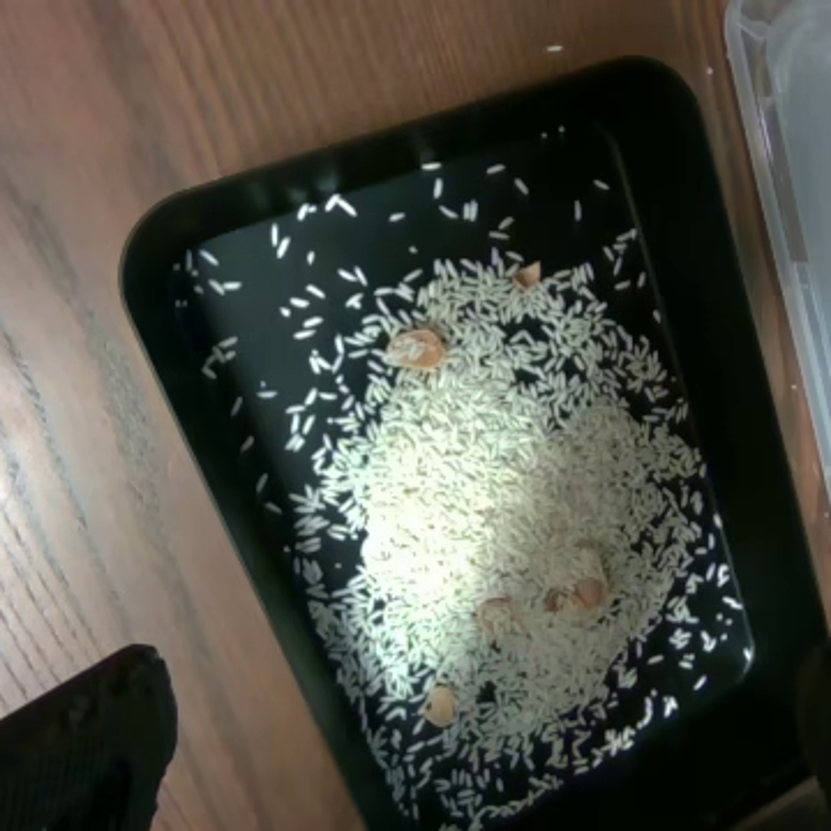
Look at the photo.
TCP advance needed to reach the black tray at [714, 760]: 155mm
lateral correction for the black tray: right: 101mm
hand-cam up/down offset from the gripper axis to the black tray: down: 204mm
